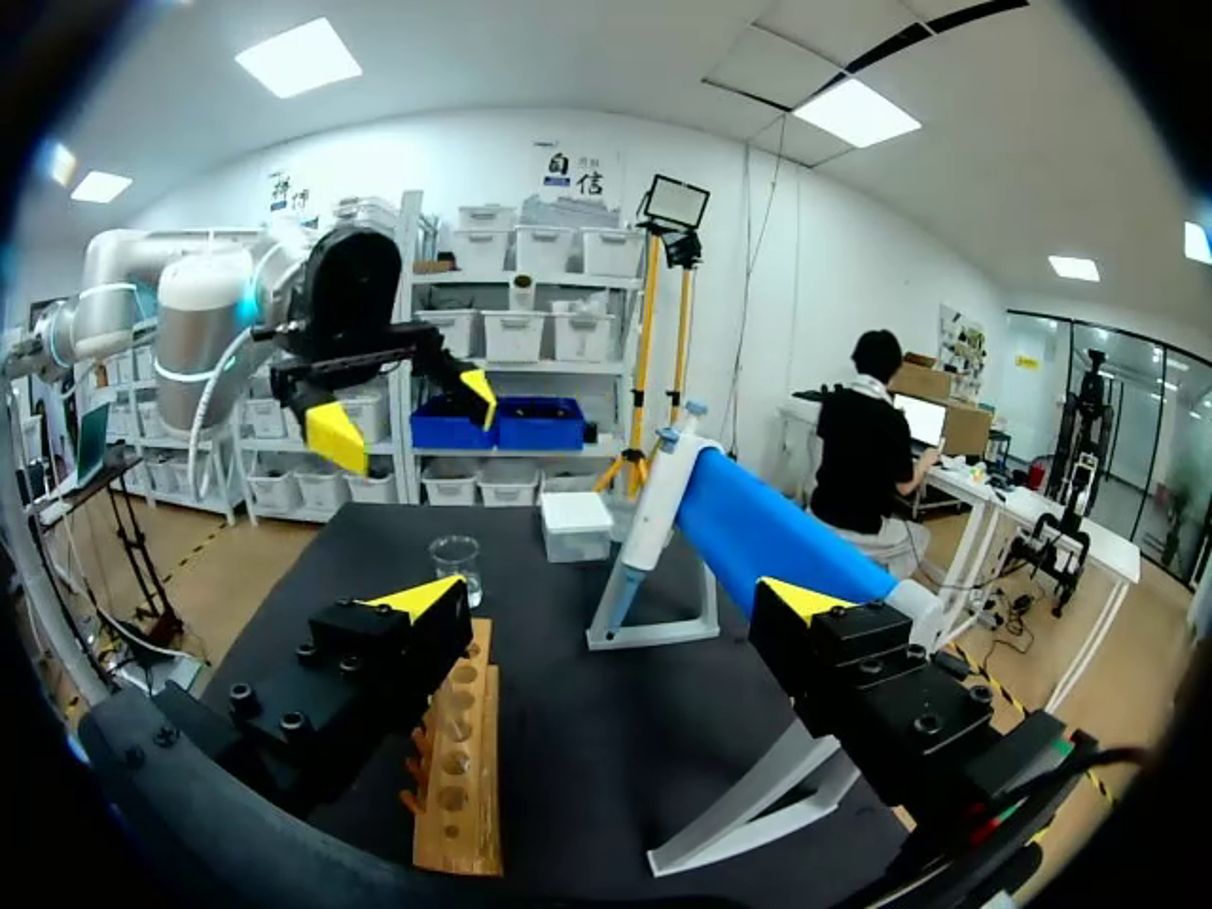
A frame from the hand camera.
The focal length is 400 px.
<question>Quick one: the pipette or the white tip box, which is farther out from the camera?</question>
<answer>The white tip box</answer>
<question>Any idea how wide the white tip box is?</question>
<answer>10.8 centimetres</answer>
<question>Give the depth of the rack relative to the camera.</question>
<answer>18.7 centimetres</answer>
